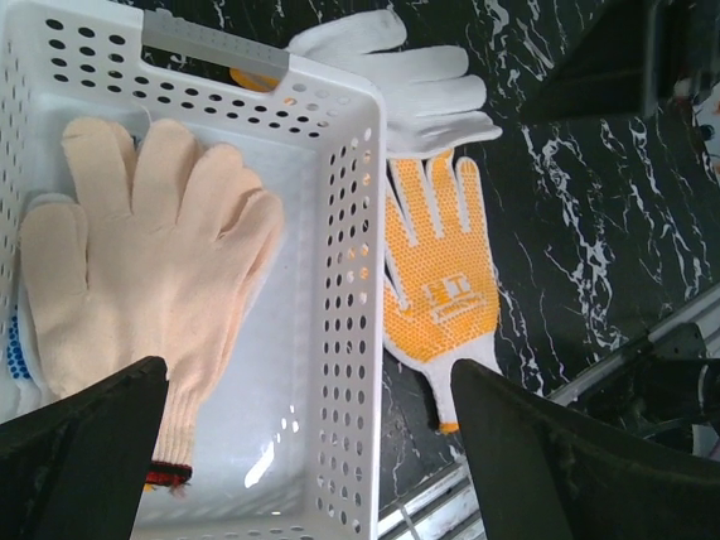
<question>If the arm must approach the cream knit glove at column 156, row 251 from the side without crossing over the blue-trimmed glove at column 15, row 351 in the image, should it come from the right or left?</question>
<answer>right</answer>
<question>If the arm must stay on the far side of the cream knit glove at column 156, row 251 from the blue-trimmed glove at column 15, row 351, which side of the cream knit glove at column 156, row 251 should it be on, right or left?</question>
<answer>right</answer>
